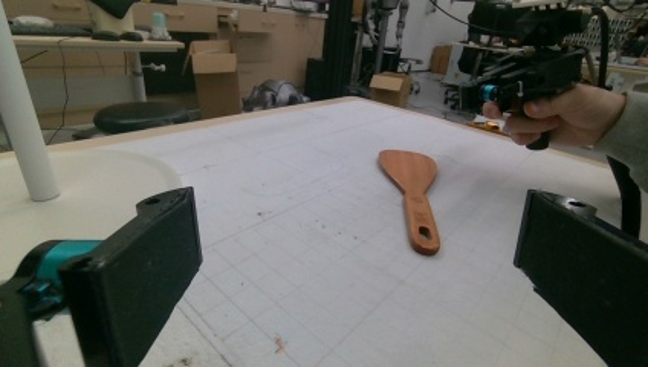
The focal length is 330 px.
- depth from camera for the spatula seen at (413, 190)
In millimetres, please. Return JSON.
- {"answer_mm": 376}
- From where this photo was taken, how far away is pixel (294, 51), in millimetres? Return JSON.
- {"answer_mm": 3139}
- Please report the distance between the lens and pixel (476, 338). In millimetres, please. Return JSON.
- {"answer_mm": 205}
